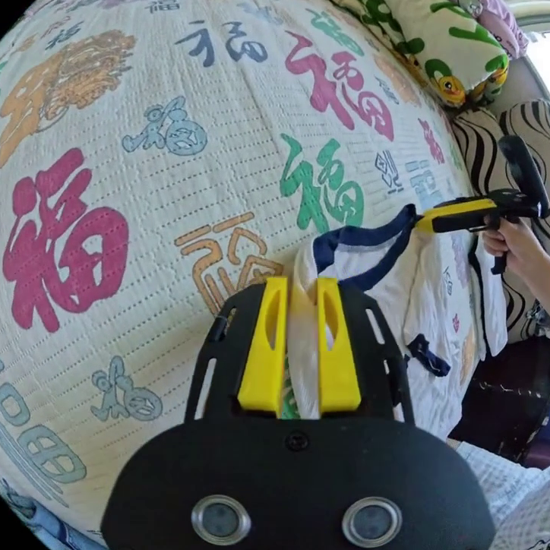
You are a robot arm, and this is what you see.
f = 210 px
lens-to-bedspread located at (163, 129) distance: 12.0 cm
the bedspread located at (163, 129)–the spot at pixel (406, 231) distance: 25.4 cm
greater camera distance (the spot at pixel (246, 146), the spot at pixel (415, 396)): the spot at pixel (415, 396)
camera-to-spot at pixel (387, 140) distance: 22.0 cm
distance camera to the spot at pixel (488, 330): 35.3 cm
